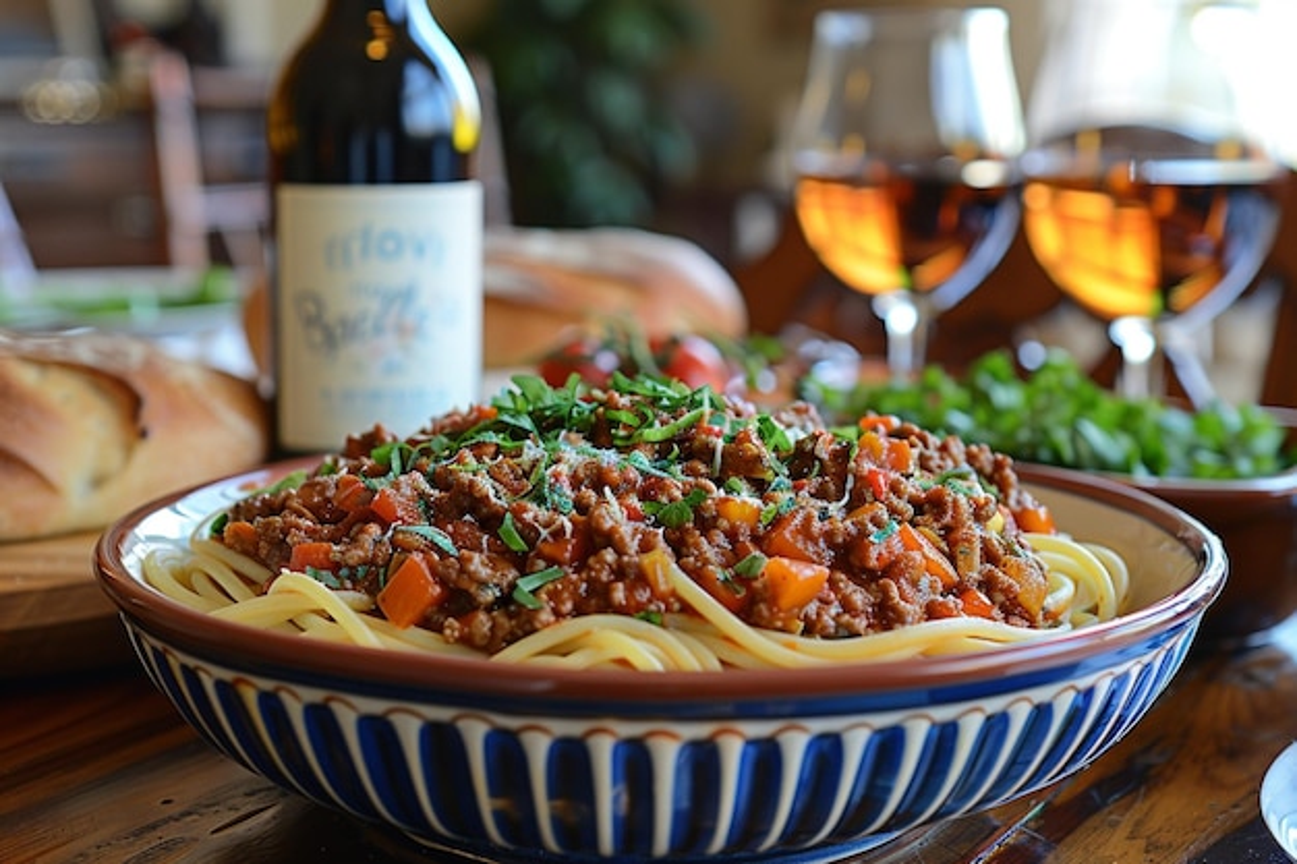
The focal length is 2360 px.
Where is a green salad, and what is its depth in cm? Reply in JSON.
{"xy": [1072, 421], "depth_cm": 81.1}
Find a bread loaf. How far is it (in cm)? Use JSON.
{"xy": [599, 289], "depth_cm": 123.0}
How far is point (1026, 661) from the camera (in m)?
0.574
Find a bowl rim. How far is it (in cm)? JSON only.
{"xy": [666, 682], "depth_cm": 55.7}
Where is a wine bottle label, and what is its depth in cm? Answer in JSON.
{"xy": [376, 307], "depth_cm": 84.1}
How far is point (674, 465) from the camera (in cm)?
65.6
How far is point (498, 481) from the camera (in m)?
0.647
